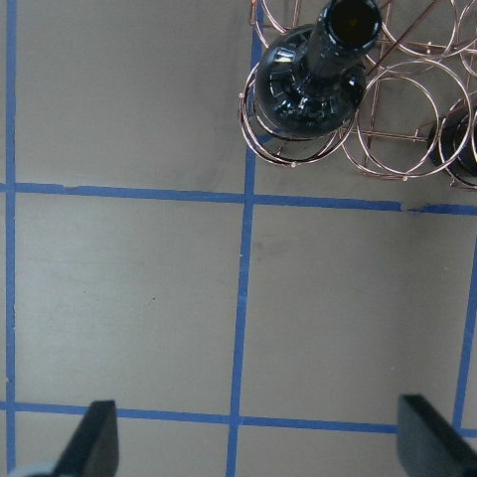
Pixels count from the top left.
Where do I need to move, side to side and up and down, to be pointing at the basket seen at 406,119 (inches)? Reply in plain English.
7 in right and 6 in up in the gripper's own frame.

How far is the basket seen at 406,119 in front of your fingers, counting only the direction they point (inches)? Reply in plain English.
Estimated 12 in.

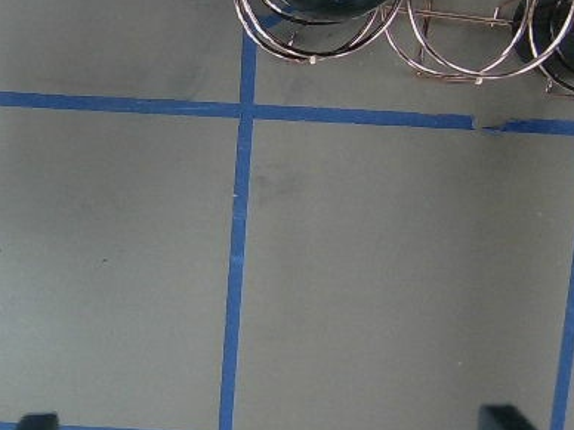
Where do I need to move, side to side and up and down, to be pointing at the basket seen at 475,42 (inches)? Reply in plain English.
6 in right and 4 in up in the gripper's own frame.

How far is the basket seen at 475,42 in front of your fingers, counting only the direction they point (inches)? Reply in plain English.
Estimated 12 in.

